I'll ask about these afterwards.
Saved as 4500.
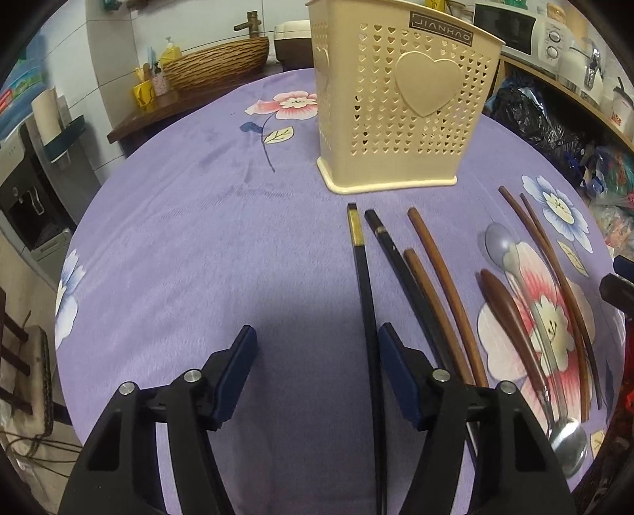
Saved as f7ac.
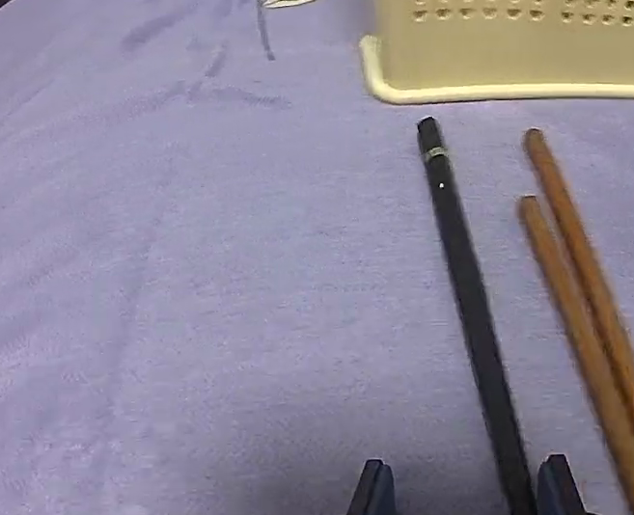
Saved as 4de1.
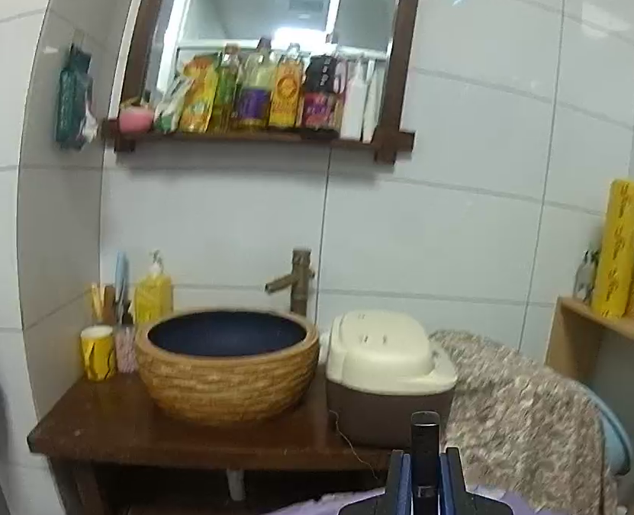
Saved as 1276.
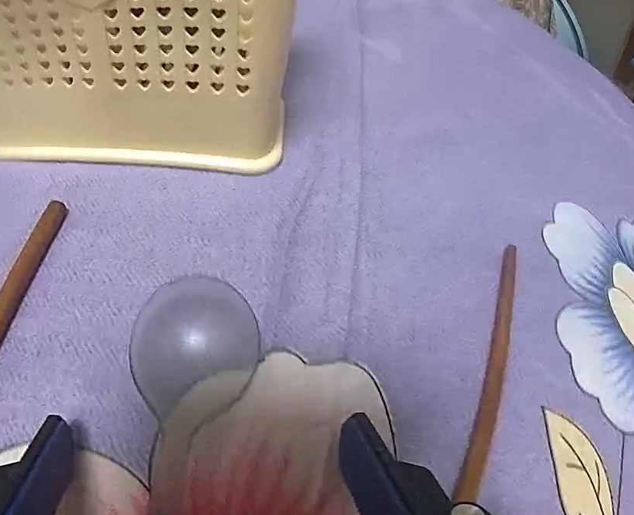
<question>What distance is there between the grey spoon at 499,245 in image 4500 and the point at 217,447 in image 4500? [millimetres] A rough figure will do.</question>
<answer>219</answer>
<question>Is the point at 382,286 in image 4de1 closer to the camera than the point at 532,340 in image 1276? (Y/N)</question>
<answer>N.</answer>
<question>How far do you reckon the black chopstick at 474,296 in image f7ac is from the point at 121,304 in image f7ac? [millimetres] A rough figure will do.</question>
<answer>102</answer>
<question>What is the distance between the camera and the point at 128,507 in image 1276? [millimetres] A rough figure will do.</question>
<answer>99</answer>
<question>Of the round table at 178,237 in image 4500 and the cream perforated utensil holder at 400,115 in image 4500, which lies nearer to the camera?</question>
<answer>cream perforated utensil holder</answer>
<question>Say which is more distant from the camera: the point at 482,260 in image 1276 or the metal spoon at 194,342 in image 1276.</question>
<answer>point at 482,260 in image 1276</answer>
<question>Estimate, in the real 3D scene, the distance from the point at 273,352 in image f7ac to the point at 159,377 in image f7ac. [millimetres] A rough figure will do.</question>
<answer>32</answer>
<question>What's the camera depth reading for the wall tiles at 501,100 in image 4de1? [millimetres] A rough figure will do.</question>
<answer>1150</answer>
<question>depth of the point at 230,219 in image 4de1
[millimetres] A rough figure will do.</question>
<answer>1163</answer>
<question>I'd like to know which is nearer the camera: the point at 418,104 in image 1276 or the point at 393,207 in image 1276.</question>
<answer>point at 393,207 in image 1276</answer>
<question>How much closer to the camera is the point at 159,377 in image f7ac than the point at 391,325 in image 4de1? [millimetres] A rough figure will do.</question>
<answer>717</answer>
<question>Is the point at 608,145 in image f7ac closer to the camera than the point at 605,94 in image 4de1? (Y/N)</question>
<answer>Y.</answer>
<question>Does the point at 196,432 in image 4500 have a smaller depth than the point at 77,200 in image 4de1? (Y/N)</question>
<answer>Y.</answer>
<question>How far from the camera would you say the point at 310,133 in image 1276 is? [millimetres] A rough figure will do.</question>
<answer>210</answer>
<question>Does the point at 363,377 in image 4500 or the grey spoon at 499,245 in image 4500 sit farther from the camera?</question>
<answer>grey spoon at 499,245 in image 4500</answer>
